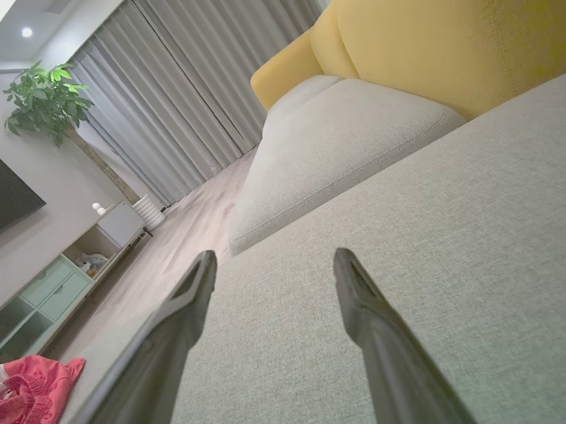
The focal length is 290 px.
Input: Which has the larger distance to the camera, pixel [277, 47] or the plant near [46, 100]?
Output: Pixel [277, 47], by depth.
